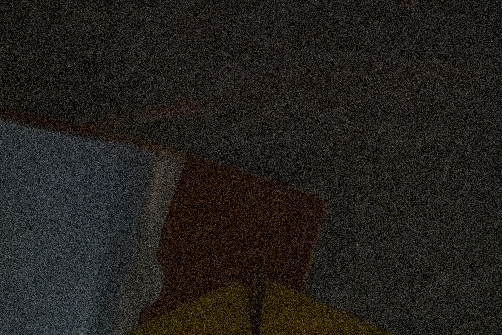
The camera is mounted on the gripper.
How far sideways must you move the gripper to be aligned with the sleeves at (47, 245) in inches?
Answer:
Left 3 inches
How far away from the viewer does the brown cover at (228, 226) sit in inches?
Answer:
6 inches
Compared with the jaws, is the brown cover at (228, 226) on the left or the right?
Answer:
Left
